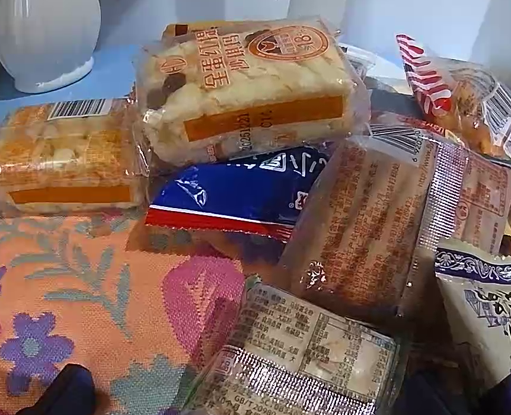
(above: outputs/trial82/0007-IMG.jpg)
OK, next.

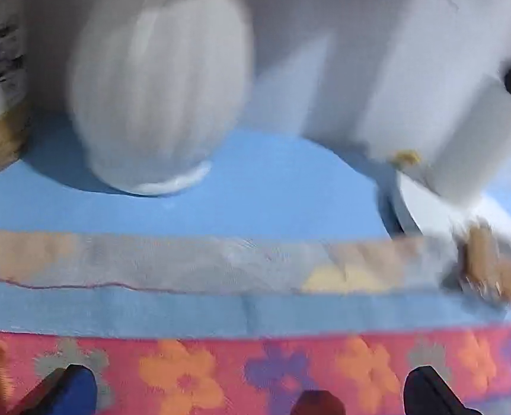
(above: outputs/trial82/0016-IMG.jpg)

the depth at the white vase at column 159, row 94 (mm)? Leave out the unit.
154
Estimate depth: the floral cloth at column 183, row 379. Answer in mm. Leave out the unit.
116
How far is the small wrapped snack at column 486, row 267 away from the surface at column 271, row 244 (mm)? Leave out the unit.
135
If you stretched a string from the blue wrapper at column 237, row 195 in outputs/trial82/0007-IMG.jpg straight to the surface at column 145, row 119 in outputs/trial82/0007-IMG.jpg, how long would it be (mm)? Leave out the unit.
43
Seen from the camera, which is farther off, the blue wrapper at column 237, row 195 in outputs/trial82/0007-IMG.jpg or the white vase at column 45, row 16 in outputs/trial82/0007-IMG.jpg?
white vase
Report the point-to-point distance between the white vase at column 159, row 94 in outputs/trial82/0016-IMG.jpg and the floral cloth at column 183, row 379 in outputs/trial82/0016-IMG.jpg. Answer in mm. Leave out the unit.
119
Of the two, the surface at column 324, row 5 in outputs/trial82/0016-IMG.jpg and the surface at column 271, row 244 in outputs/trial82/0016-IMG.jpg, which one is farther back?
surface at column 324, row 5 in outputs/trial82/0016-IMG.jpg
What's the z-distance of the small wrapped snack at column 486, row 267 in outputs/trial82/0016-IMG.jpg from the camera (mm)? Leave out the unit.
190
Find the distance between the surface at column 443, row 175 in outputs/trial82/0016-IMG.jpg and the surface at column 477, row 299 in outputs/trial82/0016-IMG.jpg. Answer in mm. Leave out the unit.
109
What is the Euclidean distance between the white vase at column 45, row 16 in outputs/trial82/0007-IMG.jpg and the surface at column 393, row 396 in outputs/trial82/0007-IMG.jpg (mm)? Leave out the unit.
302
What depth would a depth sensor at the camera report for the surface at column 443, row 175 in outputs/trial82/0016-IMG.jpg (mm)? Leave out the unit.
263
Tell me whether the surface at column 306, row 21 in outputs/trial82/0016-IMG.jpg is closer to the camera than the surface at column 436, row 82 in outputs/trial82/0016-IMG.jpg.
yes
